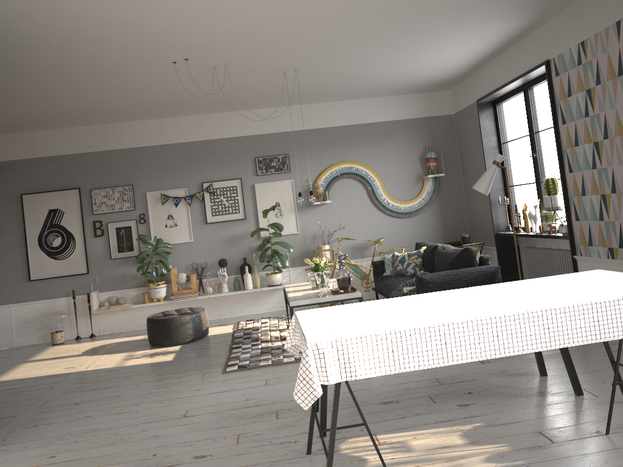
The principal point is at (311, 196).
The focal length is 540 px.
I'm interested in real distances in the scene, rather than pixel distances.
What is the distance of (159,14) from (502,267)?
17.7 feet

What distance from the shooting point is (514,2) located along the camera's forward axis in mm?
4816

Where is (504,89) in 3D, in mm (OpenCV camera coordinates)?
(2389, -1324, 6656)

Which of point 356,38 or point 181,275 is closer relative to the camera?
point 356,38

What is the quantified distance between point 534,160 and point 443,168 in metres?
1.89

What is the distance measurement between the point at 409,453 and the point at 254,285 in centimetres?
523

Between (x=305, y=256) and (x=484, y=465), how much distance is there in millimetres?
5454

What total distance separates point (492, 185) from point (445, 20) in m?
2.92

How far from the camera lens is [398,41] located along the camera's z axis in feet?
18.3

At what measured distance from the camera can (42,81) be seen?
547 cm

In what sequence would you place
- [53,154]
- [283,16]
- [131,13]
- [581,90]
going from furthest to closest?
[53,154]
[581,90]
[283,16]
[131,13]

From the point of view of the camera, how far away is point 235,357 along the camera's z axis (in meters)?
5.30

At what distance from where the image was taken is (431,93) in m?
8.29

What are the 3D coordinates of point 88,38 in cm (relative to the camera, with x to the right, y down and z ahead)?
(-184, -131, 445)

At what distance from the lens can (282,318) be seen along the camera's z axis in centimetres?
716

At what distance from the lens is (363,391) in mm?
3913

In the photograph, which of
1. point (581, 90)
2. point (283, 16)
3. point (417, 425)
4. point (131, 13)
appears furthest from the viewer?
point (581, 90)

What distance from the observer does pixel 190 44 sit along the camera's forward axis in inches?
192

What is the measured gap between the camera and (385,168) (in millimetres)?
8170

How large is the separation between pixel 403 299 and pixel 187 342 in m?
3.99

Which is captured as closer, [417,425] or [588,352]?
[417,425]

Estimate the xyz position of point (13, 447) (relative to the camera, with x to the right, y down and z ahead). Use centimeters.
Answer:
(-201, 170, 364)
